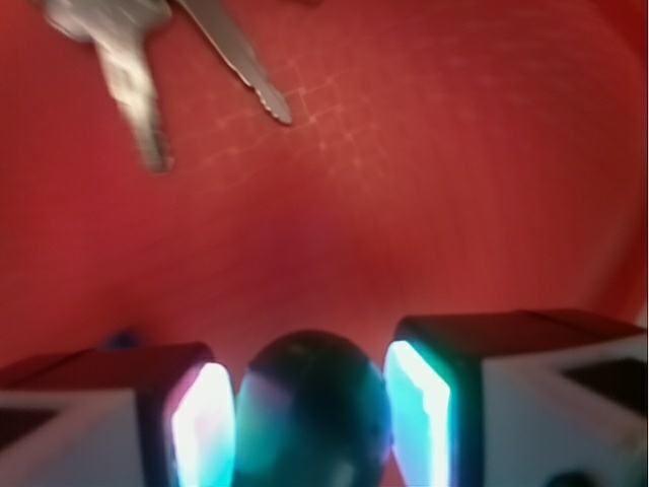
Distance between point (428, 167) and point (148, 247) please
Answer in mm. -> 98 millimeters
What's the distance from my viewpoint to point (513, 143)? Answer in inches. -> 4.4 inches
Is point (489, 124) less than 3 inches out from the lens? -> no
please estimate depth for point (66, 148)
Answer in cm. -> 10.2 centimeters
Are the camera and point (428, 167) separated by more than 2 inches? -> yes
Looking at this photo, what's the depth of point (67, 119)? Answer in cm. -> 10.1 centimeters
